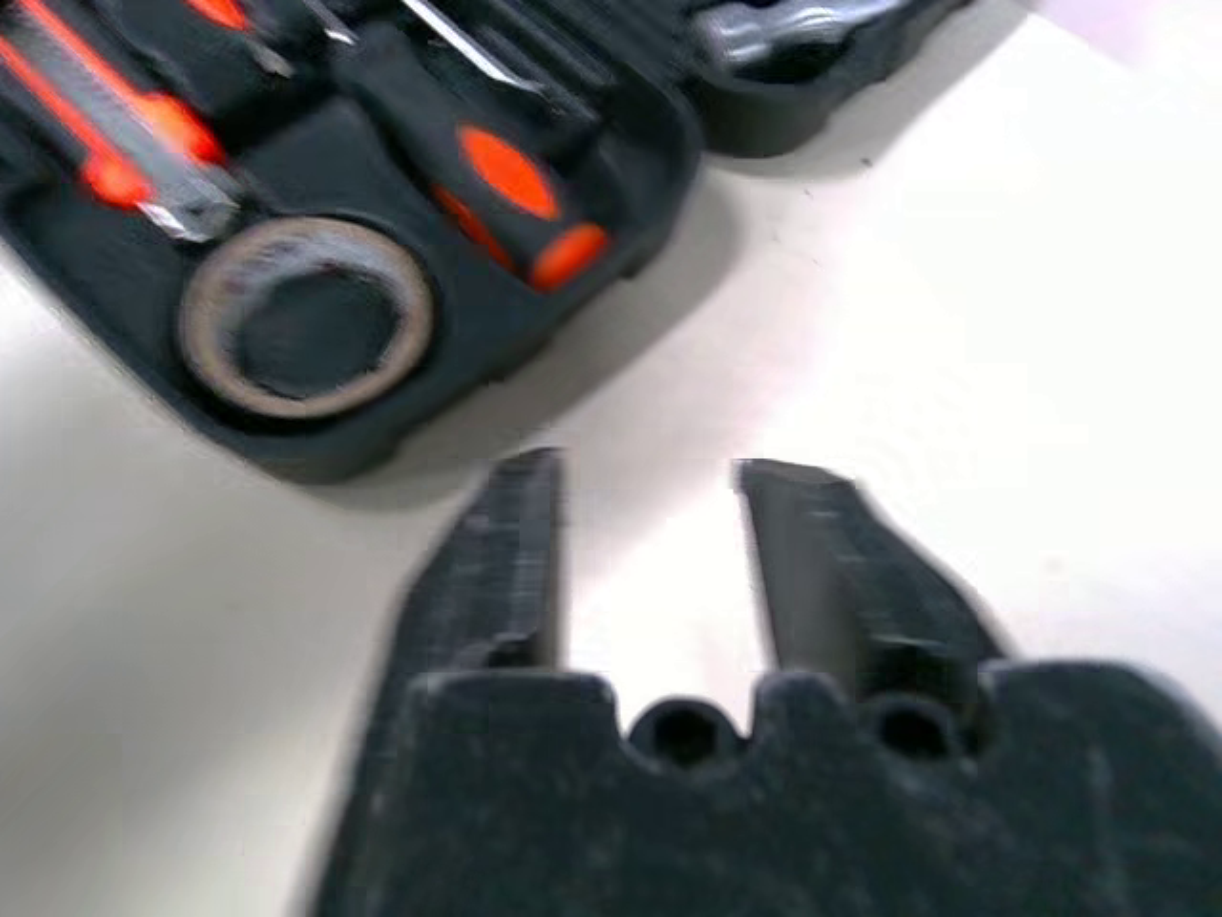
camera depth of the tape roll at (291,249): 177 millimetres.
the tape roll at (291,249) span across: 58 millimetres.
